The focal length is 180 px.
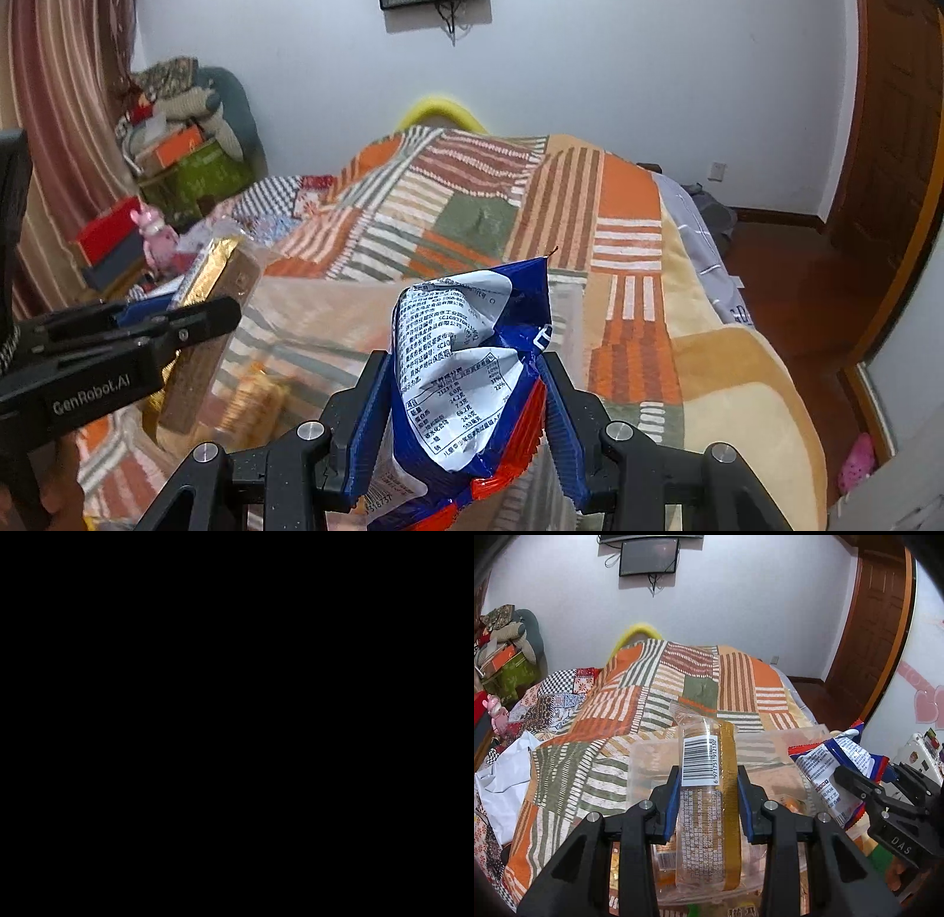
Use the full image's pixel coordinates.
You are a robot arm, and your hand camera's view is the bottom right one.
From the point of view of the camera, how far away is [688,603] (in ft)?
3.651

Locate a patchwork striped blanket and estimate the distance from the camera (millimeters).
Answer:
[679, 688], 468 millimeters

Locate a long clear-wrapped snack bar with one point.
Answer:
(706, 799)

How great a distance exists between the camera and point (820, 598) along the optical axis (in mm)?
1213

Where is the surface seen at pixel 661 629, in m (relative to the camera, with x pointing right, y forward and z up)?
(-0.364, 1.200, 0.726)

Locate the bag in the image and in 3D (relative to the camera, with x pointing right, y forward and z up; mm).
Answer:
[832, 770], at (109, 131, -40)

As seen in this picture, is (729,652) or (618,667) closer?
(618,667)

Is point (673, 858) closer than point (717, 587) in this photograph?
Yes

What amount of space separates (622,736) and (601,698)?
224 millimetres

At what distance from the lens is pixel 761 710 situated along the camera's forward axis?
52.0 cm

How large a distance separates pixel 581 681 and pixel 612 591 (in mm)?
769

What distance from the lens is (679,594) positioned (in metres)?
1.042

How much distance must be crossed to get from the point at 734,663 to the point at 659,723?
1.176 feet

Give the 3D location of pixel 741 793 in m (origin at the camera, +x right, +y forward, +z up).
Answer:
(0.017, 0.090, -0.036)

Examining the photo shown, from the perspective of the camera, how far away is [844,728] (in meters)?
1.457

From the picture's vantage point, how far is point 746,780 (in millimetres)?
99

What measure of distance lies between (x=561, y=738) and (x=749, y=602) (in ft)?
4.960

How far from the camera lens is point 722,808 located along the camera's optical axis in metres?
0.095

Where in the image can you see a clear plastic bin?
(650, 758)

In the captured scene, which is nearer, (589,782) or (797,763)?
(797,763)

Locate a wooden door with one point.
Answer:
[873,632]

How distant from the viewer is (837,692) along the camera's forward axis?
171.8cm
